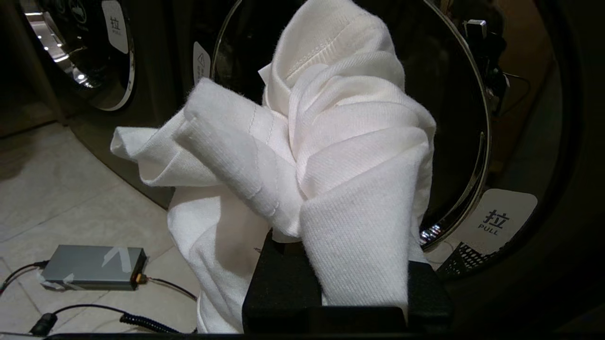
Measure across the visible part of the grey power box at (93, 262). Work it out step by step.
Physical span ~ 10.9 cm
Opposite edges: (92, 289), (94, 246)
Span in the image = sqrt((94 - 92)**2 + (289 - 246)**2) = 43 px
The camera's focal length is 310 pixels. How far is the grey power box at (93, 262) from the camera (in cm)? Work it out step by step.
Depth = focal length * physical span / span in the image = 310 * 10.9 / 43 = 78.6 cm
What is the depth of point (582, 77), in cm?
24.5
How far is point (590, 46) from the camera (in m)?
0.23
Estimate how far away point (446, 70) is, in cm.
30.4
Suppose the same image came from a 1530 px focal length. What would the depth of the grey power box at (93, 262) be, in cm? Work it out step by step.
Depth = focal length * physical span / span in the image = 1530 * 10.9 / 43 = 387.8 cm
